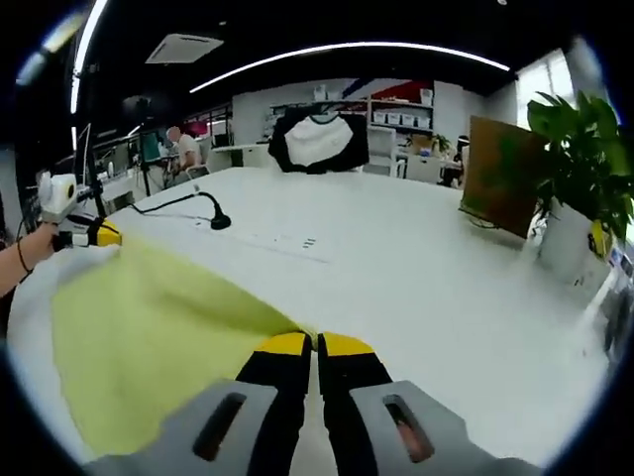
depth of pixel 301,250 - 28cm
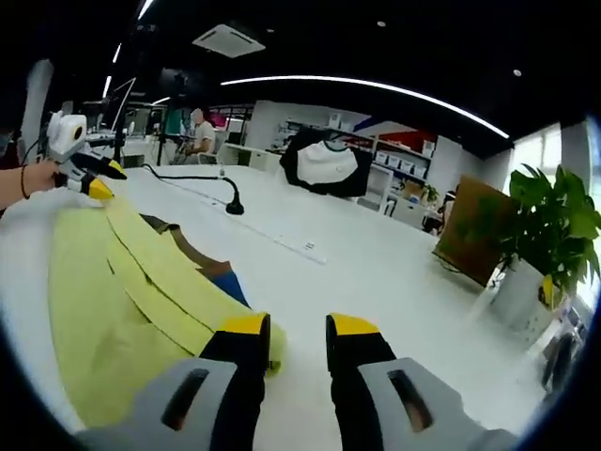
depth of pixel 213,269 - 20cm
